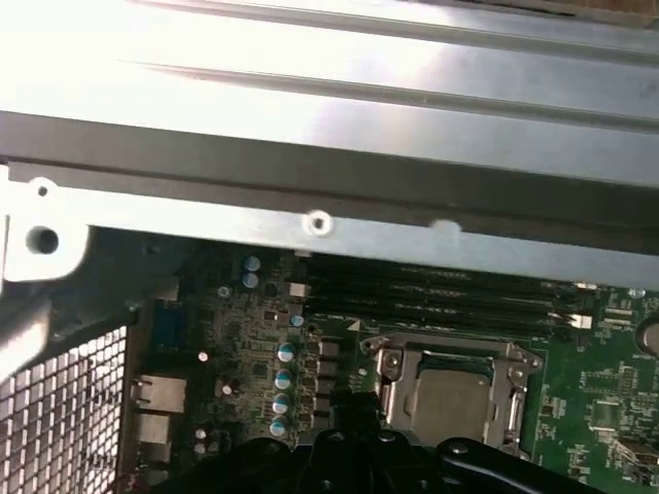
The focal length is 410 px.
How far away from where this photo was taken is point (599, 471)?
234 mm

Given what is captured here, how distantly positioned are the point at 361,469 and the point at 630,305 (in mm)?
208

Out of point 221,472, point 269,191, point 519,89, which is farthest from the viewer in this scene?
point 519,89

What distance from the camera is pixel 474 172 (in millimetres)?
74

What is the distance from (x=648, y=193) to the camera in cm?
7.4

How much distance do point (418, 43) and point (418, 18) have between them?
1.5 centimetres

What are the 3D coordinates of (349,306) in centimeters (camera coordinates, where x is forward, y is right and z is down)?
(22.6, 1.1, 3.0)

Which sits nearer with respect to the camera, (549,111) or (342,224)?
(342,224)

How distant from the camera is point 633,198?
0.242 feet

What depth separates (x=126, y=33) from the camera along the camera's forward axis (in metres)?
0.234

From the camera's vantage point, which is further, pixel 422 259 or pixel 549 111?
pixel 549 111

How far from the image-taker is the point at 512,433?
22.6cm

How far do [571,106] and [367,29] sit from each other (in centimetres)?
13.4

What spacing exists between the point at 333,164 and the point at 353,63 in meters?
0.199

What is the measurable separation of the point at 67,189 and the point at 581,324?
0.759 feet

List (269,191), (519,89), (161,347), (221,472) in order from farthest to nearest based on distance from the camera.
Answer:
(519,89) → (161,347) → (221,472) → (269,191)

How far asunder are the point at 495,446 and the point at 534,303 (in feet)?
0.271

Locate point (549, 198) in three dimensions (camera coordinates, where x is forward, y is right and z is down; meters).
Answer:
(0.074, 0.040, -0.010)

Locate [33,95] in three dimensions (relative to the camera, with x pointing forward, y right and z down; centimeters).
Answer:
(23.1, -17.0, -9.0)

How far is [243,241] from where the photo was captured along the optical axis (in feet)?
0.245

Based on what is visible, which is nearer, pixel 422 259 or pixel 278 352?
pixel 422 259

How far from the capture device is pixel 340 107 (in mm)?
247

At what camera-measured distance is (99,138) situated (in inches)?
2.86
